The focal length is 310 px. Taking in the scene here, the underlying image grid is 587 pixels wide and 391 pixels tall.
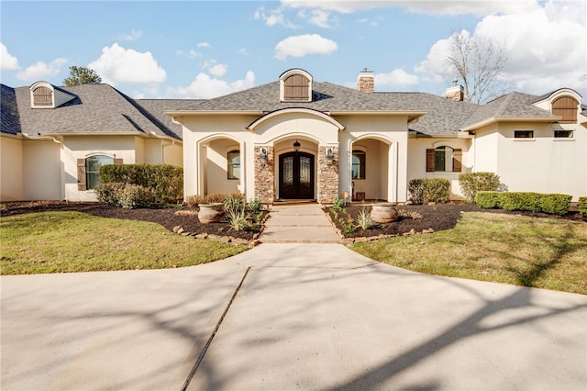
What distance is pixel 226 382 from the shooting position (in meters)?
2.47

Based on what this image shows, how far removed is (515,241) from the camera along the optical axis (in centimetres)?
704

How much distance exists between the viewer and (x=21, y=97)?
17688 millimetres

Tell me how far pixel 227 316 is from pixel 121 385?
4.34ft

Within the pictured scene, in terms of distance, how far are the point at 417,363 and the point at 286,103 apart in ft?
41.9

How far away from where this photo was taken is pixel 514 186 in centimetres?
1380

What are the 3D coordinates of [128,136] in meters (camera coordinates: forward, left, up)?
(14.46, 7.80, 2.80)

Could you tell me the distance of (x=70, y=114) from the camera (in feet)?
53.8

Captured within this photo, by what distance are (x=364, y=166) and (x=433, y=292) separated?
40.0 feet

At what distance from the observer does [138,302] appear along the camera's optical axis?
4.04 metres

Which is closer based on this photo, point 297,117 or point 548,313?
point 548,313

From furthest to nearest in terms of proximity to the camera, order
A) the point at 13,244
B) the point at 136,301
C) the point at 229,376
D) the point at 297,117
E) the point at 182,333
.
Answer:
the point at 297,117, the point at 13,244, the point at 136,301, the point at 182,333, the point at 229,376

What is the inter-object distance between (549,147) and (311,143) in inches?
423

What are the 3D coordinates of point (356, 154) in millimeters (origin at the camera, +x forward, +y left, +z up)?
(16078, -3312, 2151)

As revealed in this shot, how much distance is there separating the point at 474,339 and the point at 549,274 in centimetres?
318

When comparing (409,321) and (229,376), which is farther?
(409,321)

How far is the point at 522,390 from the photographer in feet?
7.88

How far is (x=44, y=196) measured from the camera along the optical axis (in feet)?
50.4

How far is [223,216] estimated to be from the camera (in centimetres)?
887

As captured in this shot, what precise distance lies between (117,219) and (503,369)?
1001 centimetres

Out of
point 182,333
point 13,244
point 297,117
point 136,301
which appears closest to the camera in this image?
point 182,333

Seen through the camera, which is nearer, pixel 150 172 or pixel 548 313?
pixel 548 313

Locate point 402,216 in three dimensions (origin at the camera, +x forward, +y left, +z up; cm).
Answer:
(955, -340, -65)
